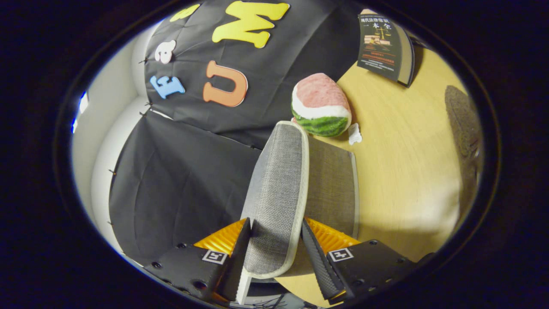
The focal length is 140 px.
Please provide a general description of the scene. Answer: A gripper with black and orange fingers is positioned around a grey fabric-covered object with pale edging. Beyond it are a light wooden surface with a plush watermelon and a dark printed item, and a black cloth bearing colourful letters. The view is framed by the dark rim of a wide-angle lens.
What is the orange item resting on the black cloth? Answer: A letter U.
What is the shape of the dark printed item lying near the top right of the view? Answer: Roughly rectangular.
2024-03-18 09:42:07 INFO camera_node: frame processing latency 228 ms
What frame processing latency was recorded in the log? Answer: The recorded frame processing latency was 228 ms.
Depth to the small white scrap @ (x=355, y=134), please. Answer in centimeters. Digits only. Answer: 29.8
